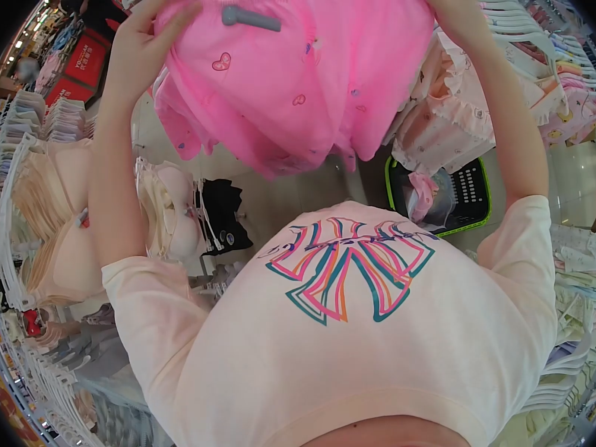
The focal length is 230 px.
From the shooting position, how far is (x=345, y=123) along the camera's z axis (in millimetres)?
444

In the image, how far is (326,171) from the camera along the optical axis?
1332 millimetres

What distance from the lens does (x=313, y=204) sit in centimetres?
131.9

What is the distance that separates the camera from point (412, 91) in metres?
0.437

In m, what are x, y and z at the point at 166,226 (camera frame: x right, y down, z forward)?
(-0.346, 0.006, 0.533)

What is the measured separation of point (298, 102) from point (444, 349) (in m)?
0.355

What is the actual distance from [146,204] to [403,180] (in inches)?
35.78

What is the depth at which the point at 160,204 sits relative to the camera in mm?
540

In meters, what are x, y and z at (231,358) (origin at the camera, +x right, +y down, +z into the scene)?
(-0.054, 0.107, 0.154)

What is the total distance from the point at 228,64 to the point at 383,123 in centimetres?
33.8

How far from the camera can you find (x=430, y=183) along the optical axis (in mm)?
822

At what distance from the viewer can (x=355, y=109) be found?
1.262 ft

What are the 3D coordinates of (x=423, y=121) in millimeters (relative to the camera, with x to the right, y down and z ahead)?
(389, -325, 589)

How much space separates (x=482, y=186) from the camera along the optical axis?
0.812 metres

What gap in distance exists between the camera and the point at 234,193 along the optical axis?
1.025 meters

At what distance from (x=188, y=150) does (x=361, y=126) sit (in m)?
0.398
